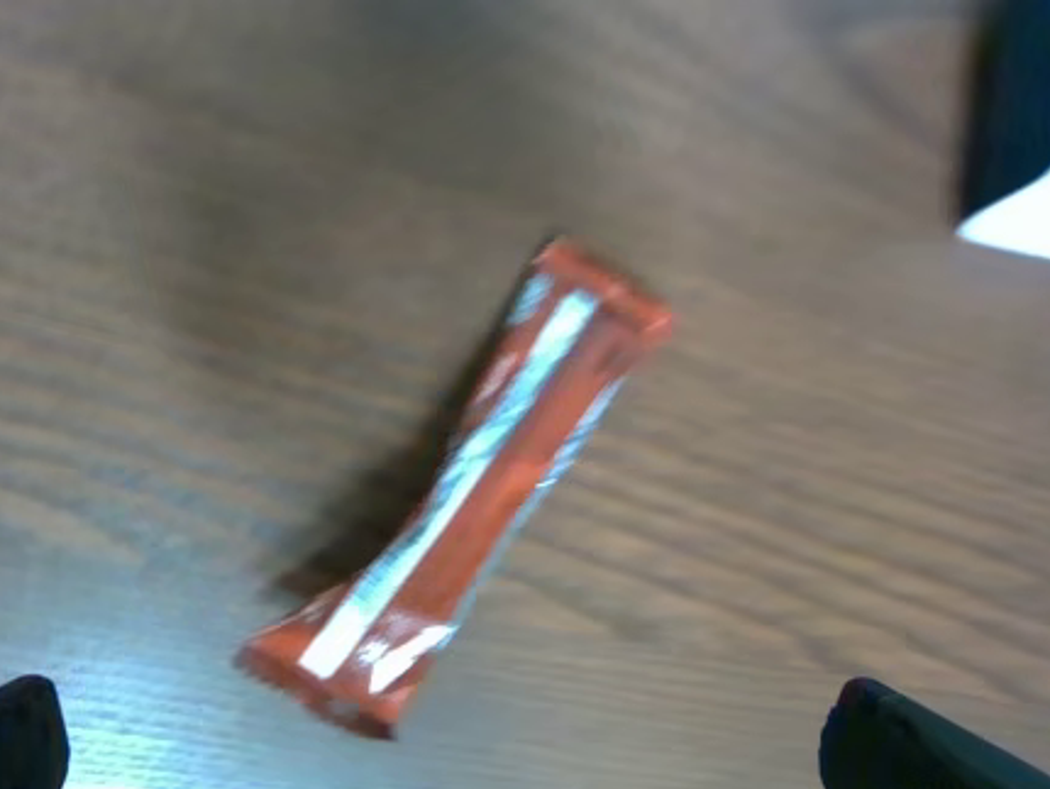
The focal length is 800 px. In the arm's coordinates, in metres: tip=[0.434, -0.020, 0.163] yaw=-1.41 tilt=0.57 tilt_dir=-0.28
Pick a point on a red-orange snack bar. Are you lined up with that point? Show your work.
Red-orange snack bar: pixel (347, 650)
Where the gripper would land: (302, 568)
Gap right in the image ~ 0.010 m
Gap up in the image ~ -0.020 m
Image right, in the arm's axes = (cos(yaw), sin(yaw)) = (cos(-1.41), sin(-1.41)) = (0.160, -0.987)
Image up, in the arm's axes = (-sin(yaw), cos(yaw)) = (0.987, 0.160)
Move = gap right * image right + gap up * image up = 0.010 * (0.160, -0.987) + (-0.020) * (0.987, 0.160) = (-0.018, -0.013) m
Target = tip + move = (0.434, -0.020) + (-0.018, -0.013) = (0.416, -0.033) m
Distance to move = sqrt((-0.018)**2 + (-0.013)**2) = 0.022 m
Lined up (within 0.02 m)? 0.022 >= 0.02, so no
